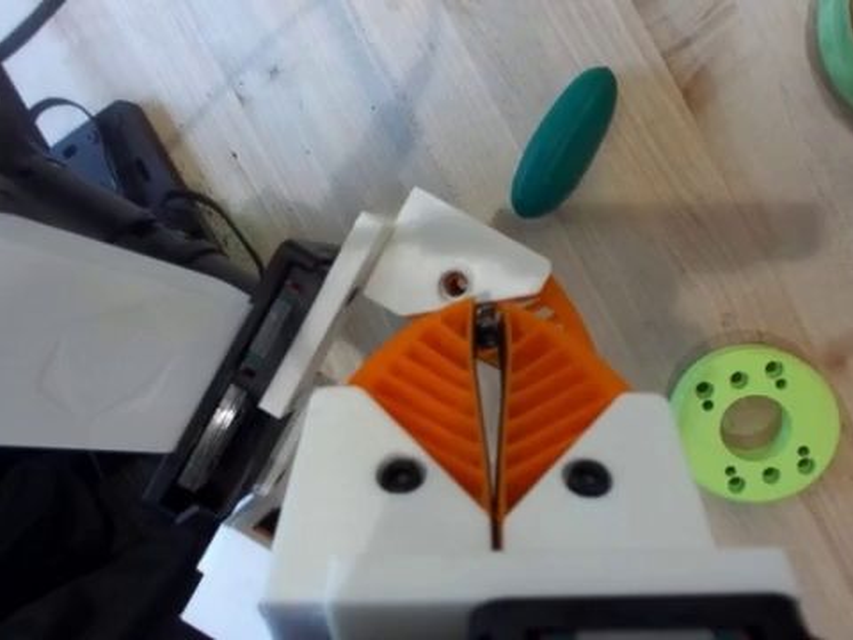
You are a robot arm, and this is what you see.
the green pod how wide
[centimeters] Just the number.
3.3
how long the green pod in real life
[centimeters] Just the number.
8.9
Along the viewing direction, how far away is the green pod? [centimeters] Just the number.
34.0
